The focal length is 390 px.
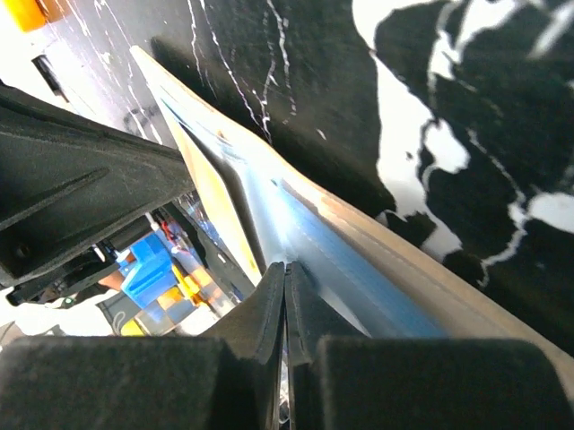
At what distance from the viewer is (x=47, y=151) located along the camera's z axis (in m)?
0.143

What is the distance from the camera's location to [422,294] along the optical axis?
84 mm

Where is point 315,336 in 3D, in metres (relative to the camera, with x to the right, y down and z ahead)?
(0.006, 0.024, 0.077)

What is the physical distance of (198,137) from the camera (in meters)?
0.141

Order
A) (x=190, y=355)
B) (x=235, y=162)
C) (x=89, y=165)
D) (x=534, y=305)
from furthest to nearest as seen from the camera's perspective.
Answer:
(x=89, y=165), (x=235, y=162), (x=534, y=305), (x=190, y=355)

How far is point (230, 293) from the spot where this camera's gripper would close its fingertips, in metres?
0.276

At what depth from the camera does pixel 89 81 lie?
29.8 centimetres

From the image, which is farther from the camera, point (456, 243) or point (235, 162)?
point (235, 162)

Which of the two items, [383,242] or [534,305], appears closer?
[534,305]

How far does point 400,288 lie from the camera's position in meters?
0.091

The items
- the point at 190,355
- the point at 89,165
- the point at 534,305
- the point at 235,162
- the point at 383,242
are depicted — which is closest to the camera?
the point at 190,355

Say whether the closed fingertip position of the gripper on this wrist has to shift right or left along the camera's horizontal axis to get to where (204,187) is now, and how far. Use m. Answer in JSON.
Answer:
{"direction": "left", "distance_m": 0.036}

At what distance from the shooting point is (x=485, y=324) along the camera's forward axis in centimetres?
7.2

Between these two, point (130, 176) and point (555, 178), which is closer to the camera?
point (555, 178)

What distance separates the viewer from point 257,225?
147 mm

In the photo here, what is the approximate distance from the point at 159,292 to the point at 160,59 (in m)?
0.745

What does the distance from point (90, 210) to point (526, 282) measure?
0.155m

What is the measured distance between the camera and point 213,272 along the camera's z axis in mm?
425

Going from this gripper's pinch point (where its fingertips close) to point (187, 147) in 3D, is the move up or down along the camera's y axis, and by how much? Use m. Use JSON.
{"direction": "up", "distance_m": 0.047}

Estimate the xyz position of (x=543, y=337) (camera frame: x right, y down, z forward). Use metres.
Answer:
(0.044, 0.021, 0.066)

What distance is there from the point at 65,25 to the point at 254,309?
0.801ft

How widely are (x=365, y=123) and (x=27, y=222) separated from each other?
145 millimetres

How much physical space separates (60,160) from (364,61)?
129 millimetres

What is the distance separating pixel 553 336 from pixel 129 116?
0.823ft

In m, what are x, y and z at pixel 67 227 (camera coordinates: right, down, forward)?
(-0.090, 0.005, 0.160)

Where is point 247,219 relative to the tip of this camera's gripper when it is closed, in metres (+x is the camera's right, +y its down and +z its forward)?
(-0.015, -0.019, 0.006)

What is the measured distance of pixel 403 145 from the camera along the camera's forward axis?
6.6 centimetres
